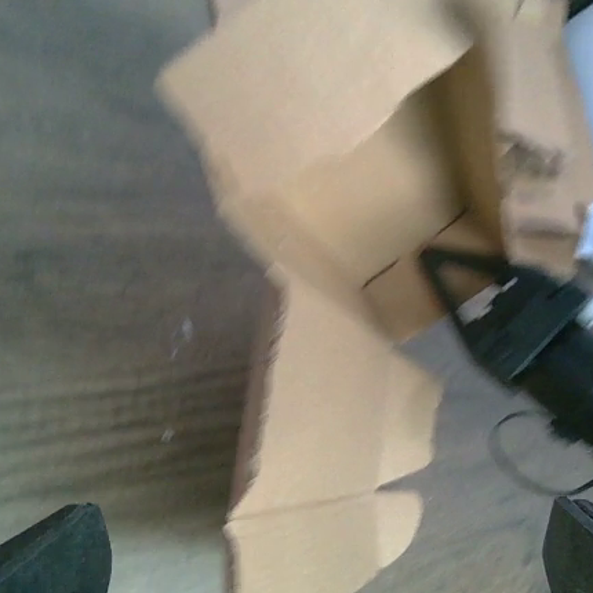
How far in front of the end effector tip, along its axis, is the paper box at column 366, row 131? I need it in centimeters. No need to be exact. Approx. 11 cm.
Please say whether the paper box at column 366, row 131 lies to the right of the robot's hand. Yes
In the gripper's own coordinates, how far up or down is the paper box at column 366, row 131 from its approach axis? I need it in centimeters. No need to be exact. Up by 6 cm.
